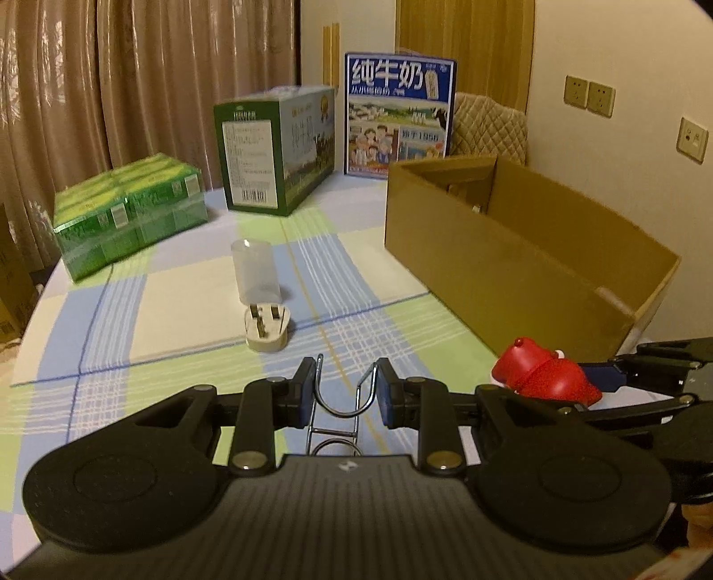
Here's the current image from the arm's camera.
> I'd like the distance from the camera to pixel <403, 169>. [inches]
The depth is 15.0 inches.
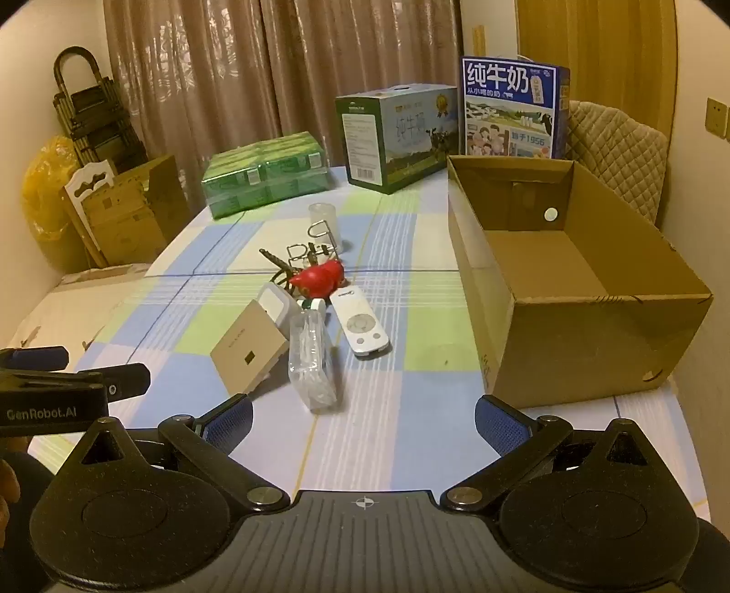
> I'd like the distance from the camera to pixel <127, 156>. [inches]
The depth is 58.7 inches.
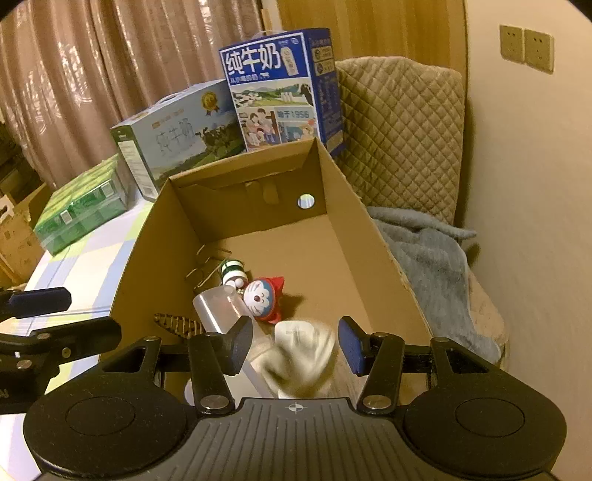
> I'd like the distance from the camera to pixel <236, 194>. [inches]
The depth is 15.0 inches.
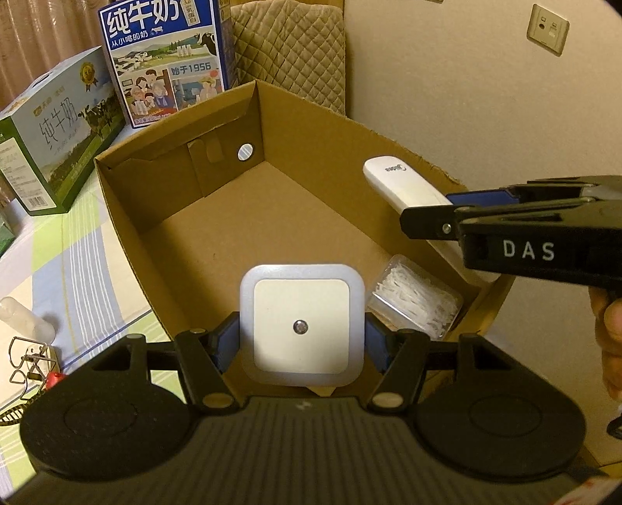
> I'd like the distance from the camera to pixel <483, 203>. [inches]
The depth is 6.3 inches.
